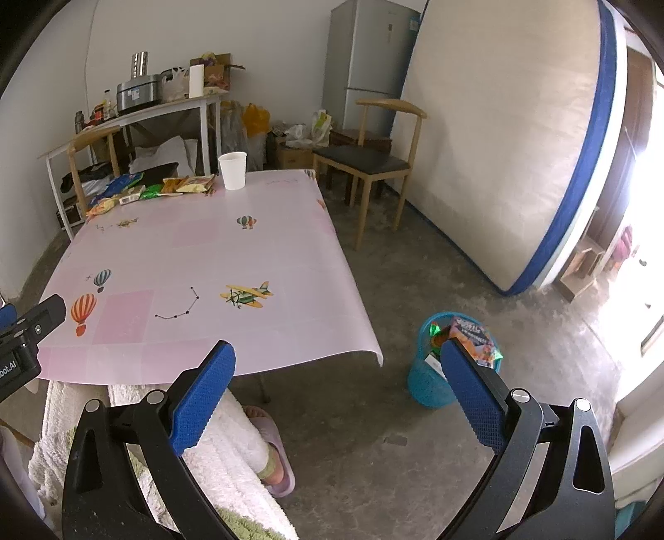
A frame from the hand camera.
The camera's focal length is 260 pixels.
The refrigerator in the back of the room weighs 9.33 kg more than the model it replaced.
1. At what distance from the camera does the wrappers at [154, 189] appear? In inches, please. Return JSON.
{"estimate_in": 20.6}
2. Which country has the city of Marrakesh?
Morocco
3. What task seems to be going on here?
Tidying up snack packets and rubbish
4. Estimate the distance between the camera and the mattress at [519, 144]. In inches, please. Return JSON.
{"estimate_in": 33.0}
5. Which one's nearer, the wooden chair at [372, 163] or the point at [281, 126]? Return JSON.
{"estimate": "wooden chair at [372, 163]"}
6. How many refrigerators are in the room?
One
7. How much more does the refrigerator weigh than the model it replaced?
It weighs 9.33 kg more than the model it replaced.
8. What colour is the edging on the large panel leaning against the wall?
The edging is blue.
